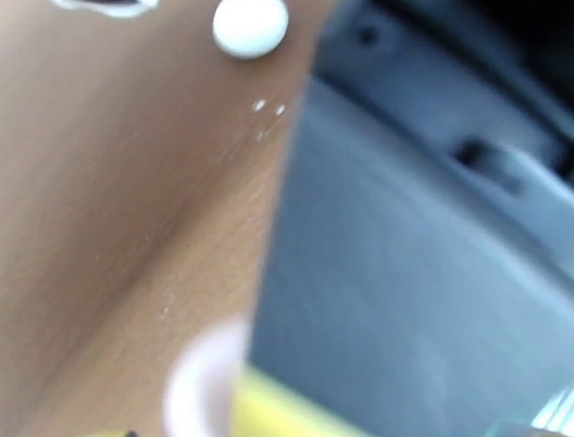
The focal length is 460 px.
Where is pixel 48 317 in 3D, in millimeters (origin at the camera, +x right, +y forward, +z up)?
(-159, 267, -64)

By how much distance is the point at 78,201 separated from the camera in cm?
28.0

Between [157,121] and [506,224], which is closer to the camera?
[506,224]

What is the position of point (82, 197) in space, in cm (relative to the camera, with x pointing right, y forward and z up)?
(-13.6, 28.1, 1.5)

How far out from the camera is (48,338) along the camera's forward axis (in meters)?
0.265

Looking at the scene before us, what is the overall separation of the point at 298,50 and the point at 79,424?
0.295 meters

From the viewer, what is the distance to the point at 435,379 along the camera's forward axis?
2.03 inches

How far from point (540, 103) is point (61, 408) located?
31.2 cm

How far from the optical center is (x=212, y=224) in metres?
0.282

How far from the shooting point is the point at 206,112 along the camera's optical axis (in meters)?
0.293

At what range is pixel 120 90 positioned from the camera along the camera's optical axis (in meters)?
0.293

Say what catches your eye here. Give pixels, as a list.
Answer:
- case (191,413)

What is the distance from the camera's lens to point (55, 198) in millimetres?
280

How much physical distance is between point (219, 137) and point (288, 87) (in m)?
0.057

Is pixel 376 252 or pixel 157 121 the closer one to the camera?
pixel 376 252

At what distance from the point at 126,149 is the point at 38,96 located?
9.0 centimetres

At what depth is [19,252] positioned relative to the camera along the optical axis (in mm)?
273

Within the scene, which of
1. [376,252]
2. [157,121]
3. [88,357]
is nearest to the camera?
[376,252]
